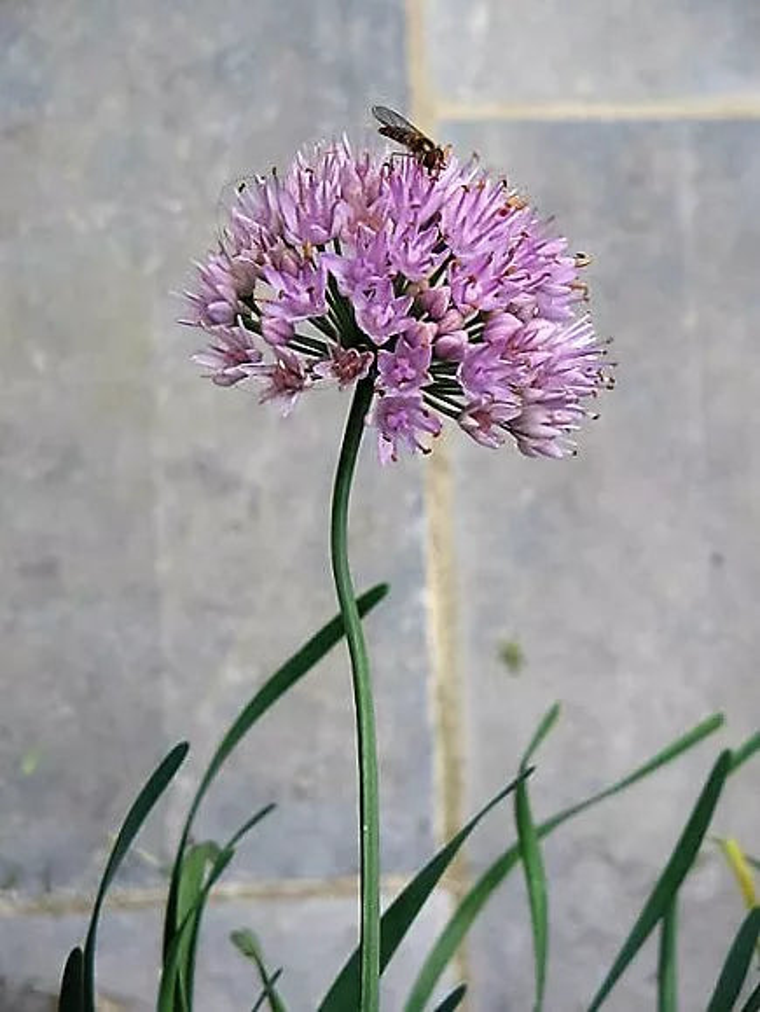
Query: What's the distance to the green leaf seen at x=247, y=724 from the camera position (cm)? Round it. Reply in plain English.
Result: Looking through the camera, the green leaf seen at x=247, y=724 is about 26 centimetres away.
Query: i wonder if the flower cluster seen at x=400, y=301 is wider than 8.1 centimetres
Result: no
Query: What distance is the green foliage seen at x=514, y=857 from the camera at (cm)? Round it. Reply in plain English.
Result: The green foliage seen at x=514, y=857 sits 28 centimetres from the camera.
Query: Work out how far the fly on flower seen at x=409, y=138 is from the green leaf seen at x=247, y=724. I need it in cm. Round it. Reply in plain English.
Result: As the crow flies, the fly on flower seen at x=409, y=138 to the green leaf seen at x=247, y=724 is 7 centimetres.
